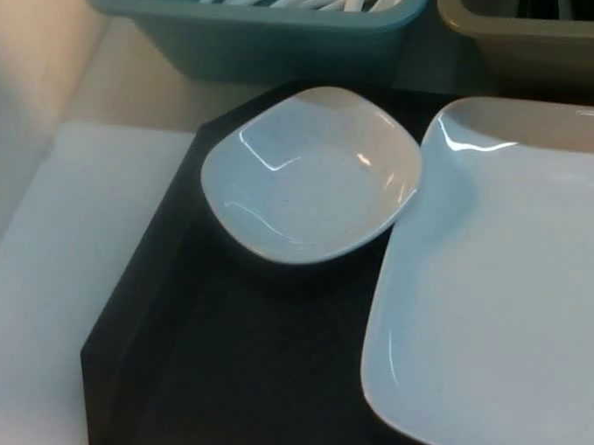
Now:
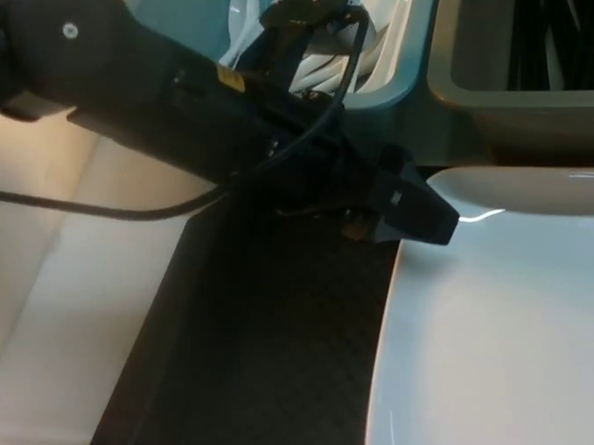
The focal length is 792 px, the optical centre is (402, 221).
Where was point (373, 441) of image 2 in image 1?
[364, 358]
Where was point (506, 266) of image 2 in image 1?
[505, 198]
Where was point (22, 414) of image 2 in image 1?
[11, 317]
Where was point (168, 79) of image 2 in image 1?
moved
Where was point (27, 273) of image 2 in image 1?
[20, 178]
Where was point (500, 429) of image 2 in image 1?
[490, 354]
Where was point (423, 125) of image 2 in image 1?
[429, 55]
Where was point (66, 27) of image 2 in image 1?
moved
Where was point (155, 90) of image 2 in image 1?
moved
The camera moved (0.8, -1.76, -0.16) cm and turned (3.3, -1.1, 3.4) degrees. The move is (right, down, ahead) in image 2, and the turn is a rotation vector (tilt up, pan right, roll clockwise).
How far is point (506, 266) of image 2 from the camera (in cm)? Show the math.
Match in image 1: (505, 198)
Lens distortion: small
With the camera's turn undone = (505, 198) rotated by (-3.3, 1.1, -3.4) degrees = (520, 237)
Parallax in y = 237 - 266 = -29 px
Pixels from centre = 237 - 221 = 16 px
Depth = (focal length * move down - pixels from centre * move ahead) / parallax = (792 * (-1.76) - 16 * (-0.16)) / (-29) = (-1393.92 - (-2.56)) / (-29) = -1391.36 / (-29) = 48.0 cm
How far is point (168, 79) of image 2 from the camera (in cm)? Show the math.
Match in image 1: it moved, so can't triangulate
Depth ~ 35.4 cm
